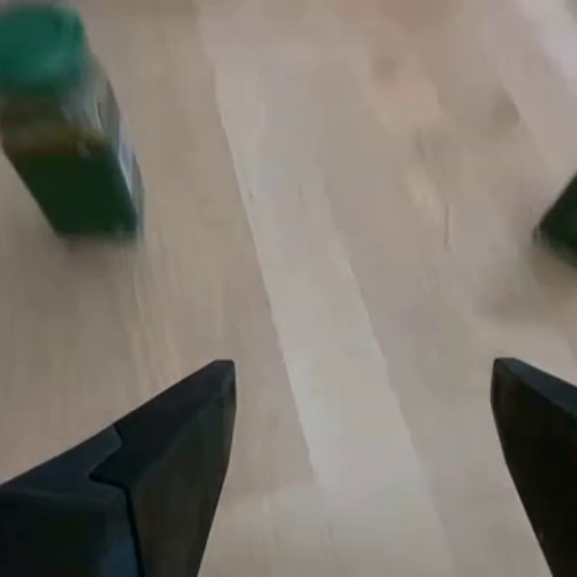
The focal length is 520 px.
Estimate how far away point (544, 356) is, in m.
0.26
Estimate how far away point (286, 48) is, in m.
0.35
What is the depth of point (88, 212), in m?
0.24
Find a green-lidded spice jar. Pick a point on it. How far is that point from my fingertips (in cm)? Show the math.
Where the fingertips would meet: at (362, 380), depth ≈ 10.9 cm
Green-lidded spice jar: at (32, 66), depth ≈ 17.9 cm
Forward = object depth − fingertip depth = 17.9 − 10.9 = 7.0 cm
Right of the fingertips ≈ -10.7 cm
Down from the fingertips ≈ -9.7 cm
Distance = √(forward² + right² + down²) = √(7.0² + (-10.7)² + (-9.7)²) = 16.0 cm
